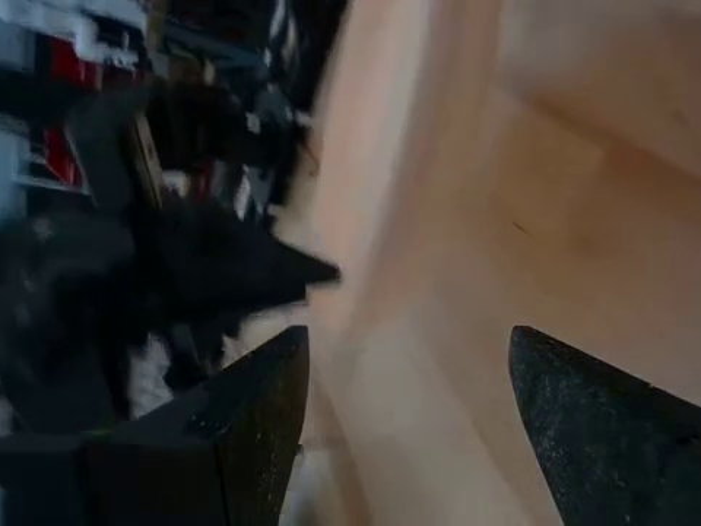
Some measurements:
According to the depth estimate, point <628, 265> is 17.0 cm from the camera.
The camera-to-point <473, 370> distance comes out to 23.4 cm.
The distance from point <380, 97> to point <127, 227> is 22.4 cm.
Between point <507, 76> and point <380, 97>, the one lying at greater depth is point <380, 97>.
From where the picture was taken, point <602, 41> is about 19.4 cm away.
